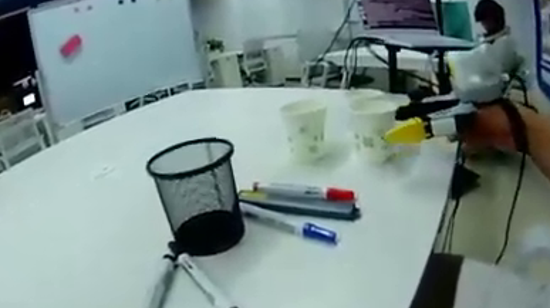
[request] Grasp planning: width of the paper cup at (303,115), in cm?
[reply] 5.6
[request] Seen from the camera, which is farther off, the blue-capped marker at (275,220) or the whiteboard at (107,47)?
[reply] whiteboard
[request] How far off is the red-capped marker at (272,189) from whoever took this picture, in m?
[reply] 0.384
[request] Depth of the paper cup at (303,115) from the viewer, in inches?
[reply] 16.4
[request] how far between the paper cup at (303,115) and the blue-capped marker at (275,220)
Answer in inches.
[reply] 6.9
